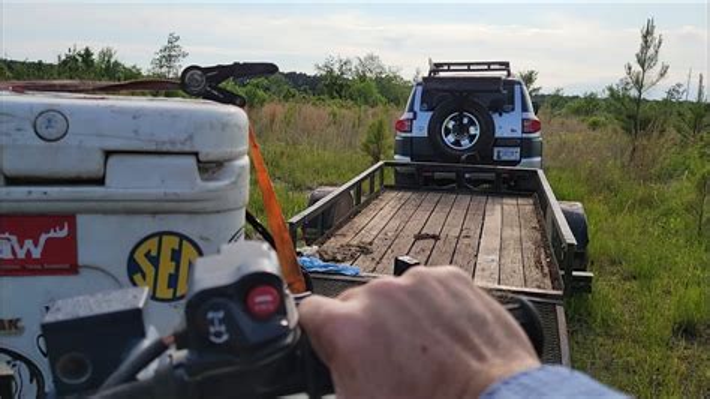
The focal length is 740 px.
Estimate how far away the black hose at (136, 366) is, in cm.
87.1
